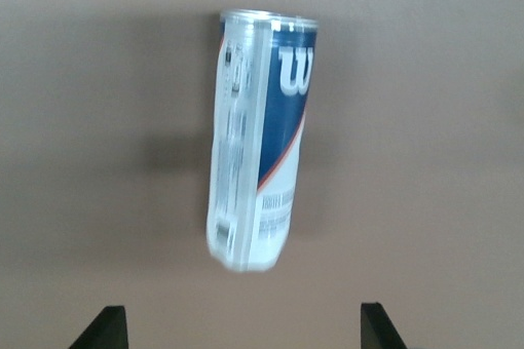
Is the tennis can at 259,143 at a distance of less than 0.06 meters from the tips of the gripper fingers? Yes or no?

no

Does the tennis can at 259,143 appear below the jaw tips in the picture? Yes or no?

no

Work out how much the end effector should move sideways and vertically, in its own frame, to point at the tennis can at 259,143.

right 0.004 meters; up 0.061 meters

